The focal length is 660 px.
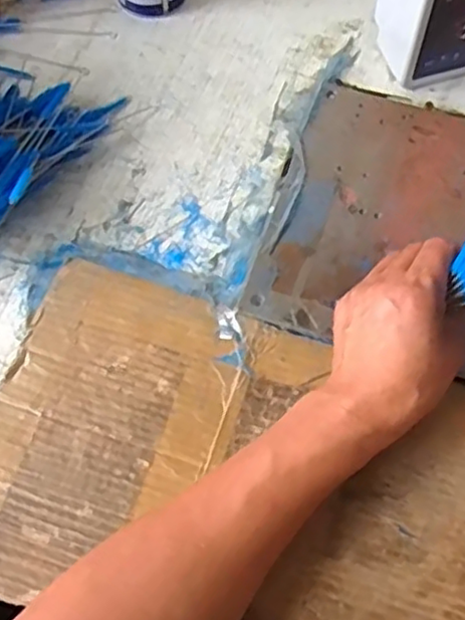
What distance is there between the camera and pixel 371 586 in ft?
1.30

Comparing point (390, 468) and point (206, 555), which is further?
point (390, 468)

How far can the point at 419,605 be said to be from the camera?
1.281ft

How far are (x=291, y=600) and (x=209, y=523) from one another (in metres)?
0.08

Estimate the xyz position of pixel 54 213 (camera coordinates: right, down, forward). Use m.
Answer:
(-0.136, -0.074, 0.524)

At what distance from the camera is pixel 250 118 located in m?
0.56

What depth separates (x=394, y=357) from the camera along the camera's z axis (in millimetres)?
387

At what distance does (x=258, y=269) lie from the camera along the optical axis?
1.594ft

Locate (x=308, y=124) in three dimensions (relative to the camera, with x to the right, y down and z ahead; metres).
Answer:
(0.064, -0.154, 0.546)

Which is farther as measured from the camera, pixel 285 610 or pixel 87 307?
pixel 87 307

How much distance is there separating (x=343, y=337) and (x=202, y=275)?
0.13 metres

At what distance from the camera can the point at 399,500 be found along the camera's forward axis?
417mm

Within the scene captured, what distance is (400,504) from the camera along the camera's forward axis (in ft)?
1.36

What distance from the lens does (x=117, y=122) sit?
1.831ft

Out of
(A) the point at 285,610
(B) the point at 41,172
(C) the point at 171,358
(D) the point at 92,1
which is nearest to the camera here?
(A) the point at 285,610

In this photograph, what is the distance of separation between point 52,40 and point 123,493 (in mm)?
402

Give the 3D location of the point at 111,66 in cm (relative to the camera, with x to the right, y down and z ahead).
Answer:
(-10.3, -21.0, 58.6)

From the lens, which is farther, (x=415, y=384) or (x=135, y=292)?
(x=135, y=292)

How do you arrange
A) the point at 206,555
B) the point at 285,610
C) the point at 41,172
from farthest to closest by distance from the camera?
the point at 41,172, the point at 285,610, the point at 206,555

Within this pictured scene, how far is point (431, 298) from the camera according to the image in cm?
38.4

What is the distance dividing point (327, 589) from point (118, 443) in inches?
6.44

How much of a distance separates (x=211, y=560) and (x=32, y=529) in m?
0.13

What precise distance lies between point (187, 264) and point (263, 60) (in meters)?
0.22
